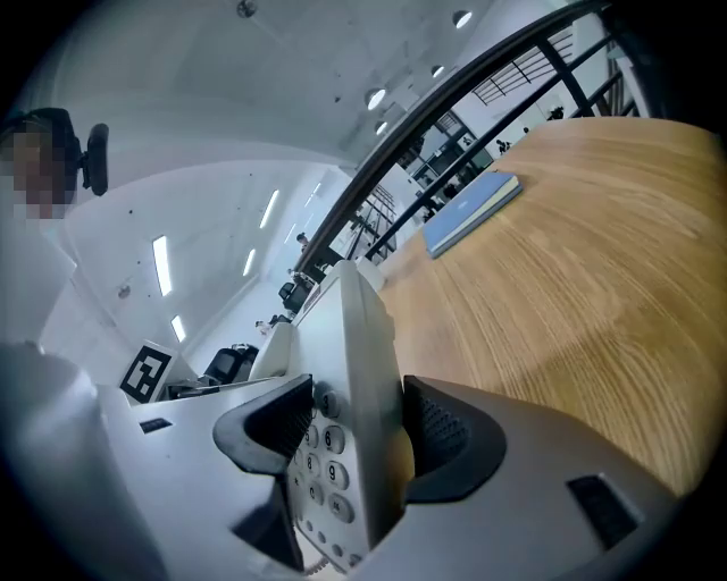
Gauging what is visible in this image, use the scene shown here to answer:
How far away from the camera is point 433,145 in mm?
4504

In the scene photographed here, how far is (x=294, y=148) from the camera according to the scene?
1.802 meters

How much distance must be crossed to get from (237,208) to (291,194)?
5.015ft

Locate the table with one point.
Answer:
(568,296)

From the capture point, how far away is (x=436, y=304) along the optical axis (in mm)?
253

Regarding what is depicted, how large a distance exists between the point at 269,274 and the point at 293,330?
5.997 metres

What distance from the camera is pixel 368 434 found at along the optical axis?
0.062 m

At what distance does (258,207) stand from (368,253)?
15.694 feet

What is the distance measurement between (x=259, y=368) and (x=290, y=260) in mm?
5461

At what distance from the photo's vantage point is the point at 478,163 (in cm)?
401.6

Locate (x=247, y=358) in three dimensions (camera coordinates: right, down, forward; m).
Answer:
(-0.761, 0.444, 0.972)

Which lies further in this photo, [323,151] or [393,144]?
[323,151]

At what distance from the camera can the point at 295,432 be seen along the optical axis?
0.070m

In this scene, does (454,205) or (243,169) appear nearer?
(454,205)

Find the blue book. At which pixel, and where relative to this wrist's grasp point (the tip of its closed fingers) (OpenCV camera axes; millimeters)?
(470, 211), offset (209, -201, 166)

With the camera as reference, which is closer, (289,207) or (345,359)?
(345,359)

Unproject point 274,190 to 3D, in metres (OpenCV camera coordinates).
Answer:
(-2.327, -2.681, 3.884)

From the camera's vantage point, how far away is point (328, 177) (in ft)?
13.622

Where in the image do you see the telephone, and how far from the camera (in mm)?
(365,339), 88 mm

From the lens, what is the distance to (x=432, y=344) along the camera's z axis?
0.705ft

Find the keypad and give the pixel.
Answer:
[323, 454]
